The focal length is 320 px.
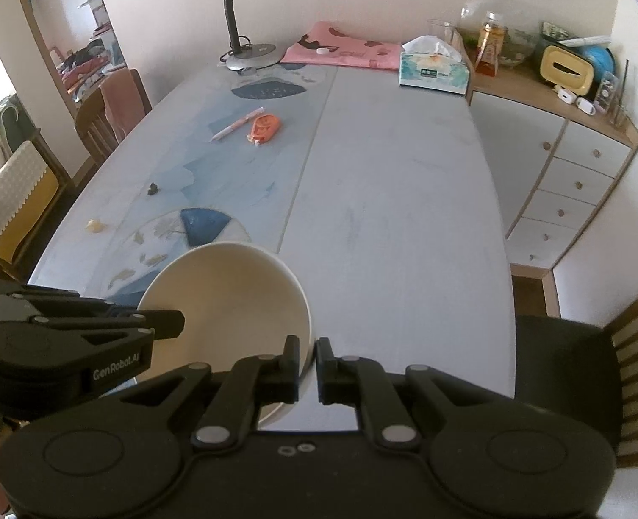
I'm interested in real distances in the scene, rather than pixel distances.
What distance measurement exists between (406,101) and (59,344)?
0.700 meters

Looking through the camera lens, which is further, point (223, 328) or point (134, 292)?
point (134, 292)

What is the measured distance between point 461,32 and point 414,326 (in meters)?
0.842

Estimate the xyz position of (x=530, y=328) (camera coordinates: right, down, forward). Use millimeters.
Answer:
(512, 161, 621)

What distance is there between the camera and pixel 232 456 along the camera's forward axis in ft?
0.159

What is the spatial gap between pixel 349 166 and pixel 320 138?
0.315 feet

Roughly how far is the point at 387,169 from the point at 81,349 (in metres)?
0.472

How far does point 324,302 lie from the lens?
362mm

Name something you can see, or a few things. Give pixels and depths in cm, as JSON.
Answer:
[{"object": "pen", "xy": [238, 124], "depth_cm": 57.6}, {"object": "orange tape roller", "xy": [264, 127], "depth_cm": 54.7}]

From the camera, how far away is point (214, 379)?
87mm

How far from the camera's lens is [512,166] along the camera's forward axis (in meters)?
0.767

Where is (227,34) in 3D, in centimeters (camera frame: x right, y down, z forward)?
(-31.6, -80.6, 88.3)

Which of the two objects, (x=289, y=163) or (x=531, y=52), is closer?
(x=289, y=163)

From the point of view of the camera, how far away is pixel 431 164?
1.590 feet

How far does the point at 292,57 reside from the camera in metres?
0.763

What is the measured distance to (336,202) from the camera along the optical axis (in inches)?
17.57

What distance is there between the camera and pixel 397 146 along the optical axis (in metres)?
0.515

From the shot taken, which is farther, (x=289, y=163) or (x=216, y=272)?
(x=289, y=163)
